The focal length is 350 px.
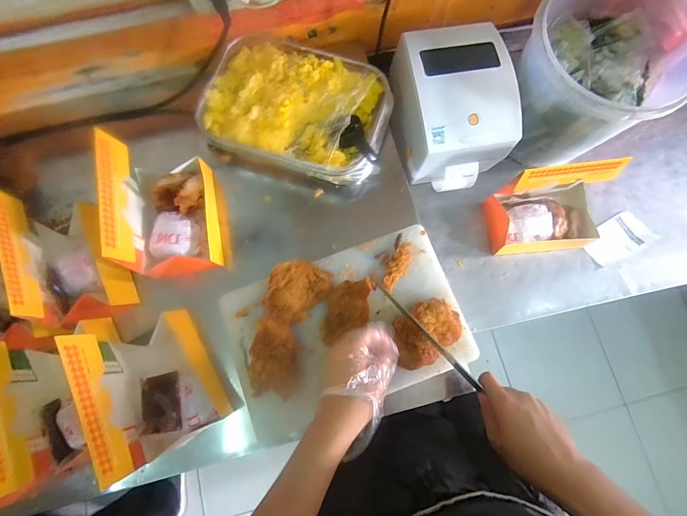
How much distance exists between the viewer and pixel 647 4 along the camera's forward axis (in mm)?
583

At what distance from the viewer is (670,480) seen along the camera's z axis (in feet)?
3.883

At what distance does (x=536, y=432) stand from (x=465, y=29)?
59.5 cm

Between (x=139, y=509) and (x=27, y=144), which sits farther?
(x=139, y=509)

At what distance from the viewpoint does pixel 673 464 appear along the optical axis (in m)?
1.205

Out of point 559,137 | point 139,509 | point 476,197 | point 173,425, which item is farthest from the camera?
point 139,509

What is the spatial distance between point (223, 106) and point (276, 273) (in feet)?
0.947

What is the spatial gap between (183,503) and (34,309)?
1.111 metres

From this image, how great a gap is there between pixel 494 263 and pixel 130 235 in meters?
0.619

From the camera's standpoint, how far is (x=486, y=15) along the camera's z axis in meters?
0.687

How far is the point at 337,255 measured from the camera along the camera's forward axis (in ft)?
1.866

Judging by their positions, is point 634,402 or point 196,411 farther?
point 634,402

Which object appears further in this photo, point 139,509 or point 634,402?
point 634,402

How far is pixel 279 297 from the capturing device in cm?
53.9

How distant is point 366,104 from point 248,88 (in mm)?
202

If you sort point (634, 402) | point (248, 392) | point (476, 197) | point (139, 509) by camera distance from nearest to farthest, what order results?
point (248, 392) < point (476, 197) < point (139, 509) < point (634, 402)

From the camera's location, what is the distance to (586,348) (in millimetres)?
1334

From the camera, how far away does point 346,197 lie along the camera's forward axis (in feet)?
2.024

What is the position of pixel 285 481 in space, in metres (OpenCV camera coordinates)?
(-0.056, 0.216, 0.338)

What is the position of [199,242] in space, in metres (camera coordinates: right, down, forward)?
(-0.226, -0.025, 0.547)

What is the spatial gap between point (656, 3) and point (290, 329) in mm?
796

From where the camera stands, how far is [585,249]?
66.5cm

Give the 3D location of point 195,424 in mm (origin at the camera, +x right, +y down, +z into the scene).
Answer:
(-203, 228, 477)
